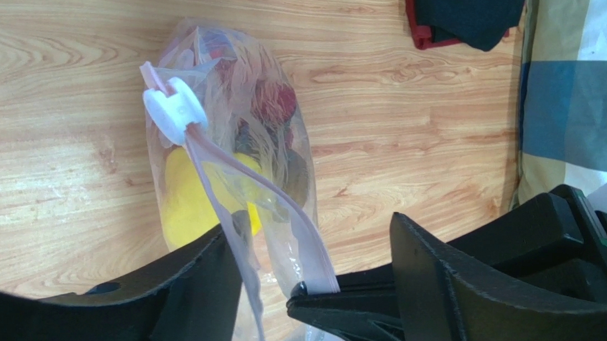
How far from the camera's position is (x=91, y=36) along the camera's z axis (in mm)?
333

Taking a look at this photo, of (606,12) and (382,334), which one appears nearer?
(382,334)

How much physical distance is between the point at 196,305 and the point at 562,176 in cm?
68.2

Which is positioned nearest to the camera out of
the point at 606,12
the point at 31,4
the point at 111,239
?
the point at 31,4

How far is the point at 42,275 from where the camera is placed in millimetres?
354

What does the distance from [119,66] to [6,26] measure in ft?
0.273

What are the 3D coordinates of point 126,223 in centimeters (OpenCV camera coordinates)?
(-18.2, 5.5, 37.9)

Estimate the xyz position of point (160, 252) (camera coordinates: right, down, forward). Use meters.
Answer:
(-0.156, 0.090, 0.400)

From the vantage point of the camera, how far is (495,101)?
611 mm

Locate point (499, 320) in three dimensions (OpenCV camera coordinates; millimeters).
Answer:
(30, 23, 53)

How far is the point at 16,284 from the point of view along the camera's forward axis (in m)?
0.346

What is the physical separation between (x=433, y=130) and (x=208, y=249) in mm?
519

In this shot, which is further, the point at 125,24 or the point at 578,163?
the point at 578,163

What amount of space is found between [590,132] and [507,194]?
189mm

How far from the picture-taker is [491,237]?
14.3 cm

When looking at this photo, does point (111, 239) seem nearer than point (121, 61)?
No

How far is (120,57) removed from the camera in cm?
34.6

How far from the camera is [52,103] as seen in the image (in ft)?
1.082

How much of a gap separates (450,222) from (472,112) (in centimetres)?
19.3

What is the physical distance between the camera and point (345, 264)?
20.82 inches

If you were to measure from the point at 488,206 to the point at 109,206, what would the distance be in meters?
0.620

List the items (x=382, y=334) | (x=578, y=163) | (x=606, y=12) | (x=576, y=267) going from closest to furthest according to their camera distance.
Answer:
(x=576, y=267), (x=382, y=334), (x=606, y=12), (x=578, y=163)

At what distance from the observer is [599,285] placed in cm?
10.9
